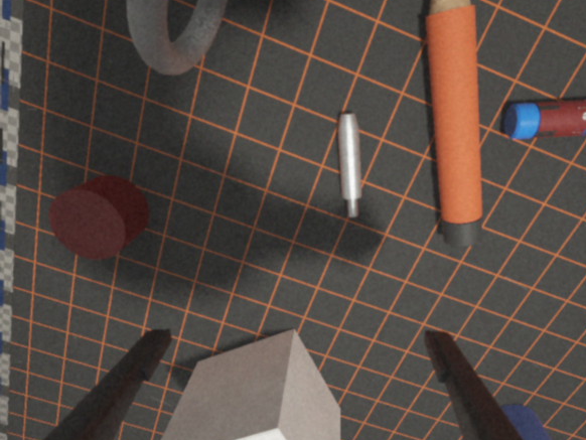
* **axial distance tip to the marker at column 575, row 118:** 5.9cm
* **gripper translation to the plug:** right by 2.1cm, up by 4.8cm and forward by 6.7cm
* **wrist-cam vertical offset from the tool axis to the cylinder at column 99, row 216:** up by 2.4cm
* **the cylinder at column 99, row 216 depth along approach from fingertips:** 5.5cm
